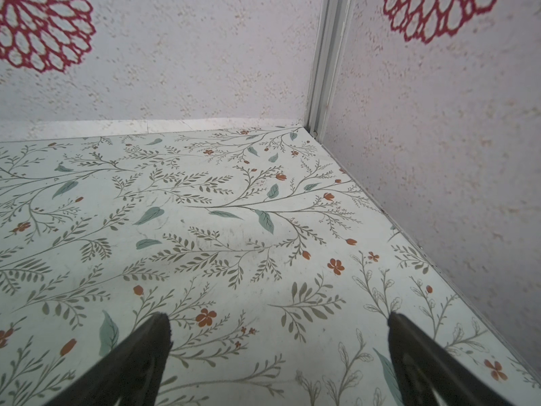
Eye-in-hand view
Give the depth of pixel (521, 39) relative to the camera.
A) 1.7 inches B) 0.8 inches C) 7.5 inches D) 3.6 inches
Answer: C
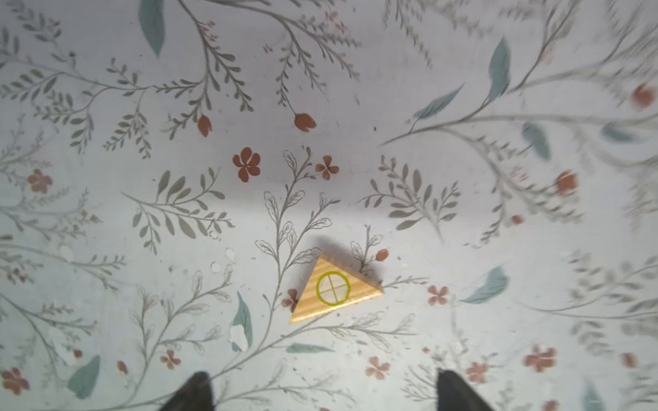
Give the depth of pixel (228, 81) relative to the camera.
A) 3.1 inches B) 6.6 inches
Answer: B
